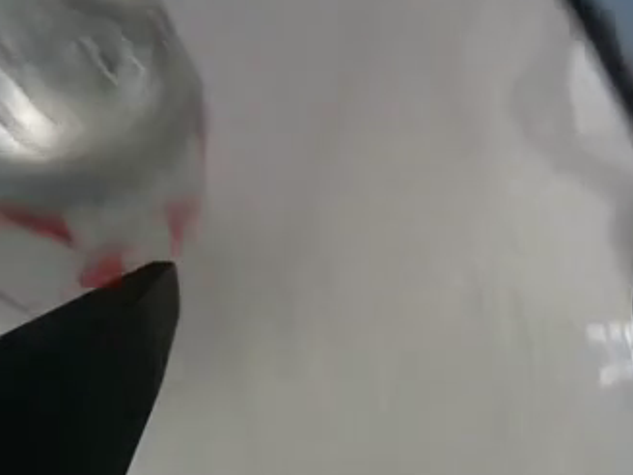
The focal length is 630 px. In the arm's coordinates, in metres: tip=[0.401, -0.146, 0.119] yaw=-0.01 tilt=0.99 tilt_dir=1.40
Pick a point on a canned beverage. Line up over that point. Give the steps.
Canned beverage: pixel (39, 116)
Where the gripper would land: (290, 447)
Gap right in the picture ~ -0.070 m
Gap up in the picture ~ 0.032 m
Picture right, in the arm's axes = (cos(yaw), sin(yaw)) = (cos(-0.01), sin(-0.01)) = (1.000, -0.010)
Picture up, in the arm's axes = (-sin(yaw), cos(yaw)) = (0.010, 1.000)
Move = gap right * picture right + gap up * picture up = -0.070 * (1.000, -0.010) + 0.032 * (0.010, 1.000) = (-0.070, 0.033) m
Target = tip + move = (0.401, -0.146) + (-0.070, 0.033) = (0.331, -0.113) m
Length of the move = sqrt((-0.070)**2 + 0.033**2) = 0.077 m
Already lined up (within 0.02 m)? 0.077 >= 0.02, so no
